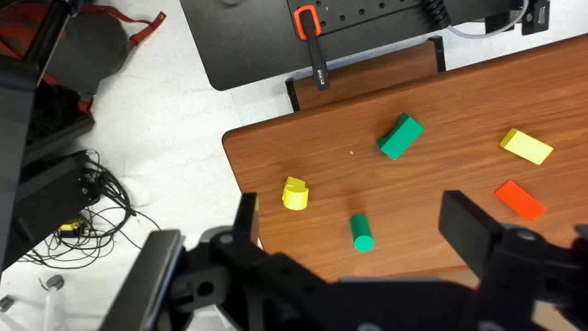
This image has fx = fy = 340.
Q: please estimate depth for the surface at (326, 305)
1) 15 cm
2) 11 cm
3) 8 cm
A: 3
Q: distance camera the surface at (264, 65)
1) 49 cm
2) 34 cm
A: 1
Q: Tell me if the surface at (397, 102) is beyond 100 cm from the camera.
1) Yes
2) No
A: 2
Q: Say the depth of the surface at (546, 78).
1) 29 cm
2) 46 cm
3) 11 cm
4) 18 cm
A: 2
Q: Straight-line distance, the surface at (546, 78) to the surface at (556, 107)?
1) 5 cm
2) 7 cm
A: 1
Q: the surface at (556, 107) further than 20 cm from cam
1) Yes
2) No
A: 1
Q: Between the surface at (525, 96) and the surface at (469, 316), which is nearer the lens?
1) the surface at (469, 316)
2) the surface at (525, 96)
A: 1
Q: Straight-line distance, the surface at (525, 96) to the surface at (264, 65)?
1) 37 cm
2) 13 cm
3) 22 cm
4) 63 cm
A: 1
